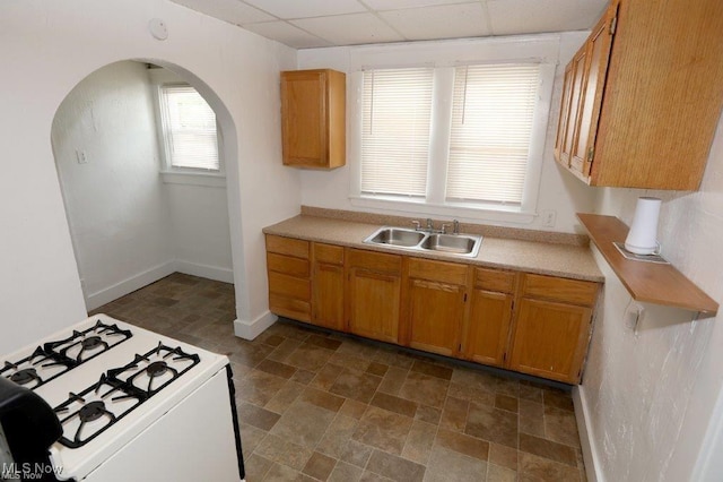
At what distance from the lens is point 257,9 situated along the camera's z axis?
225 cm

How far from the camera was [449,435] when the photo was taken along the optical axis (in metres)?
2.24

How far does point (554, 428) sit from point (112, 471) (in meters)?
2.28

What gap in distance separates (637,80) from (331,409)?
2268mm

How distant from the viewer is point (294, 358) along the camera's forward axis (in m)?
2.96

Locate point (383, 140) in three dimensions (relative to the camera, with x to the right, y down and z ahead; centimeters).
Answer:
(19, -86, 329)

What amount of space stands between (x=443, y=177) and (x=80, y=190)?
10.5 ft

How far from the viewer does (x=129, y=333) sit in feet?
5.27

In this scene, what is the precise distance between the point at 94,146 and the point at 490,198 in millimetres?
3527

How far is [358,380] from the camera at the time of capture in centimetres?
271

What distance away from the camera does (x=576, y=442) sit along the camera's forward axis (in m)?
2.20

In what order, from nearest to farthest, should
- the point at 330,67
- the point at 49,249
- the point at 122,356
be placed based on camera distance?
the point at 122,356 → the point at 49,249 → the point at 330,67

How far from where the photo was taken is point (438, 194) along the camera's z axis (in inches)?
125

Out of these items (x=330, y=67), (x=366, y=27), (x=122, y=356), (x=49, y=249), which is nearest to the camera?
(x=122, y=356)

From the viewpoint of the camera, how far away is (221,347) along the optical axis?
3.08 m

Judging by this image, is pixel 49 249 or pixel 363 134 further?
pixel 363 134

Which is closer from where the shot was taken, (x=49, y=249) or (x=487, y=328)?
(x=49, y=249)

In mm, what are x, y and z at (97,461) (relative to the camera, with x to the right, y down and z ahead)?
(-700, 583, 1016)

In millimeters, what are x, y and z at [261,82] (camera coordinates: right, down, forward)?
(-776, -1233, 2971)

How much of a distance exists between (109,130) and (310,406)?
3126 mm

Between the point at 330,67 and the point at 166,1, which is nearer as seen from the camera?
the point at 166,1

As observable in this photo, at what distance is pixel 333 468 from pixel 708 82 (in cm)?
224

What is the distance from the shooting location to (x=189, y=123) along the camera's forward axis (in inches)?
156
